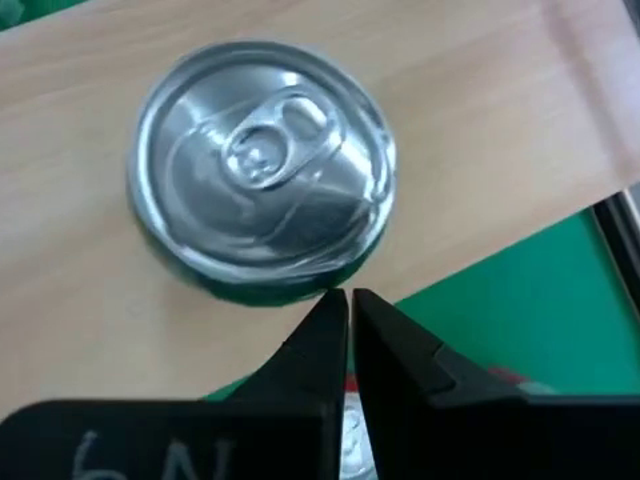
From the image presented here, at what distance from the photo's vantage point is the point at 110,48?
0.210 metres

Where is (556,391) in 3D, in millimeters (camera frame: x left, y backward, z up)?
(-214, -396, -137)

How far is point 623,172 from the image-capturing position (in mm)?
249

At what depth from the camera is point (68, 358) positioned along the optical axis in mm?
206

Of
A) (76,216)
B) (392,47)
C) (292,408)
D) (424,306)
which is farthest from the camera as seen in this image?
(424,306)

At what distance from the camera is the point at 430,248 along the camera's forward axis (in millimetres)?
232

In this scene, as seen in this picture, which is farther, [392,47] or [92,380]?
[392,47]

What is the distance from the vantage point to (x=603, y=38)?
0.249m

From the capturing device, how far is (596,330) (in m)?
0.402

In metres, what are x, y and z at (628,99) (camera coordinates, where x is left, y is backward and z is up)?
(-0.178, -0.250, 0.081)

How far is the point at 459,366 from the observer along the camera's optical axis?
0.217 ft

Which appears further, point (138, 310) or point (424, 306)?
point (424, 306)

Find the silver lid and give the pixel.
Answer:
(262, 144)

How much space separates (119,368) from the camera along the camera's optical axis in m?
0.210

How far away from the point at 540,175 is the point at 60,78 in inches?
10.06

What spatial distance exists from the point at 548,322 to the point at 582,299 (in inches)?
1.53

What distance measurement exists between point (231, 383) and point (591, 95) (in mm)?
254

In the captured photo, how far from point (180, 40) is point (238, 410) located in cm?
22.3
